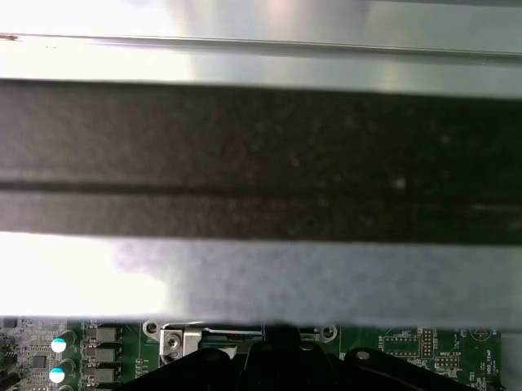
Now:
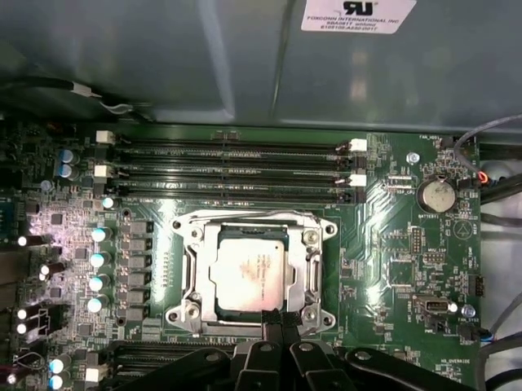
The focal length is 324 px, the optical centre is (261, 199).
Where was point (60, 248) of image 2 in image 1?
[15, 356]
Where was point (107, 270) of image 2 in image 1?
[70, 380]
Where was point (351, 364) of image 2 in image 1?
on the gripper
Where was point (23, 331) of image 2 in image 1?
out of view
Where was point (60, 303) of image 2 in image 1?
out of view
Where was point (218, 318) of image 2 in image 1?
out of view
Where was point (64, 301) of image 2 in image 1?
out of view
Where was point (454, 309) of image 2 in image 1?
out of view
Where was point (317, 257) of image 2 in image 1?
hidden
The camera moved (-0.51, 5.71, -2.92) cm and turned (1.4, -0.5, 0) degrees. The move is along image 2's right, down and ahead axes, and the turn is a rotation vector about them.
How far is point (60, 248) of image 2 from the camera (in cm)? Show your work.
Same point in image 1: (15, 356)
Lens distortion: small
Corrected for the turn = (15, 356) rotated by (-1.4, 0.5, 0) degrees = (16, 365)
Shift in y = 365 - 248 = 117 px
Pixels from centre = 365 - 199 = 166 px
Depth = (focal length · move down - pixels from centre · move ahead) / shift = (324 · 5.71 - 166 · (-2.92)) / 117 = (1850.04 - (-484.72)) / 117 = 2334.76 / 117 = 20.0 cm
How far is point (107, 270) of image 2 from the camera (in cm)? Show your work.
Same point in image 1: (70, 380)
Lens distortion: small
Corrected for the turn = (70, 380) rotated by (-1.4, 0.5, 0) degrees = (71, 390)
Shift in y = 390 - 270 = 120 px
Pixels from centre = 390 - 199 = 191 px
Depth = (focal length · move down - pixels from centre · move ahead) / shift = (324 · 5.71 - 191 · (-2.92)) / 120 = (1850.04 - (-557.72)) / 120 = 2407.76 / 120 = 20.1 cm
